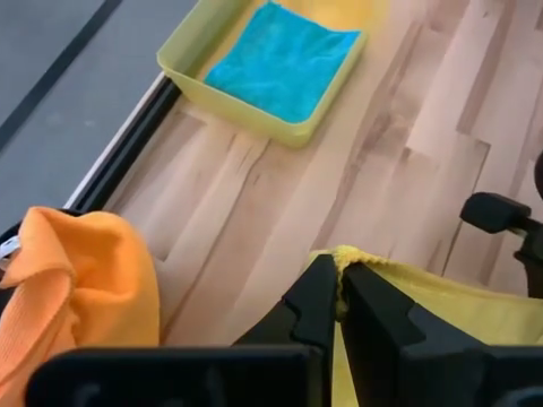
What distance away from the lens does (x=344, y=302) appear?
8.9 centimetres

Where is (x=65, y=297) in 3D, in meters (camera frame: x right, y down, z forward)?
(-0.134, 0.062, 0.248)

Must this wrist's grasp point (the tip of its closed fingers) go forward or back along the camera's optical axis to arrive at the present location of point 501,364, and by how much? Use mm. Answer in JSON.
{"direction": "back", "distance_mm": 76}

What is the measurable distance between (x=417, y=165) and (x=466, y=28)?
20.7 cm

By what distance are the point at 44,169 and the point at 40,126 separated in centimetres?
19.8

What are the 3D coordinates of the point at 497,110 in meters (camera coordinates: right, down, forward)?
(0.263, -0.109, 0.405)

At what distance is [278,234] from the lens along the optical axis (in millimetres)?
389

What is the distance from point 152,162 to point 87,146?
119.9 cm

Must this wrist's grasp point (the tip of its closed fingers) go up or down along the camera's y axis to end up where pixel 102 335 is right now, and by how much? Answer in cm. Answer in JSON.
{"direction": "down", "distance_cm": 7.7}

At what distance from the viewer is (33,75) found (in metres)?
1.618

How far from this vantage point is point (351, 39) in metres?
0.435

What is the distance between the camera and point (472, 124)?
0.402m

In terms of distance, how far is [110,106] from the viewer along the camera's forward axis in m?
1.525

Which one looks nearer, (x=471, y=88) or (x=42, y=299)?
(x=42, y=299)

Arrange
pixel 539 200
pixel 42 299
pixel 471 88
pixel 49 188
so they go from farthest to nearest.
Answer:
1. pixel 49 188
2. pixel 471 88
3. pixel 539 200
4. pixel 42 299

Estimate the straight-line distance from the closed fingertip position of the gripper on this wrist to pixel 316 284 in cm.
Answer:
2.7

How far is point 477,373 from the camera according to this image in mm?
35

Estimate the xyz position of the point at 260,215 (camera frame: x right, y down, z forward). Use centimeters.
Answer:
(-1.1, 1.3, 39.8)

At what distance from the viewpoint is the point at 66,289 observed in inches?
9.74

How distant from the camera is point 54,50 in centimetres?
165.1

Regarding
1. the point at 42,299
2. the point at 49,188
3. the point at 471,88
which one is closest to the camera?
the point at 42,299

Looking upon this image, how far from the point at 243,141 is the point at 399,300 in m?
0.373

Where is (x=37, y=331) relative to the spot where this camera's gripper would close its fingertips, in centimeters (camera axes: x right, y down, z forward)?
(-17.1, 6.4, 14.1)

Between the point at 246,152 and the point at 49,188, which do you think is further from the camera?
the point at 49,188

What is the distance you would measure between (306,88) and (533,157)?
0.266 metres

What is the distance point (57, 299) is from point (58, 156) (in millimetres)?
1423
